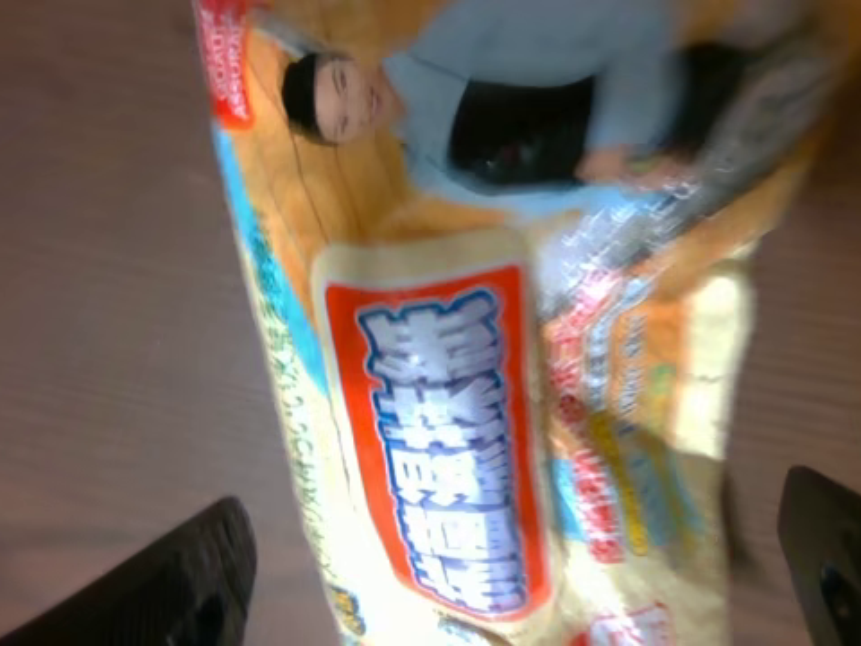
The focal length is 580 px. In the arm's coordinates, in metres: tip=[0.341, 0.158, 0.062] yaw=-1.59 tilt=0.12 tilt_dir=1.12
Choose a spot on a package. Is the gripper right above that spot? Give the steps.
Package: at (501, 349)
Where the gripper would land: (515, 428)
Error right in the picture ≈ -0.003 m
Error up in the picture ≈ 0.019 m
Picture right, in the arm's axes = (cos(yaw), sin(yaw)) = (cos(-1.59), sin(-1.59)) = (-0.019, -1.000)
Picture up, in the arm's axes = (-sin(yaw), cos(yaw)) = (1.000, -0.019)
Move = error right * picture right + error up * picture up = -0.003 * (-0.019, -1.000) + 0.019 * (1.000, -0.019) = (0.019, 0.003) m
Goal = tip + move = (0.341, 0.158) + (0.019, 0.003) = (0.360, 0.161) m
Length of the move = sqrt(0.019^2 + 0.003^2) = 0.019 m
Lined up (within 0.02 m)? 0.019 < 0.02, so yes
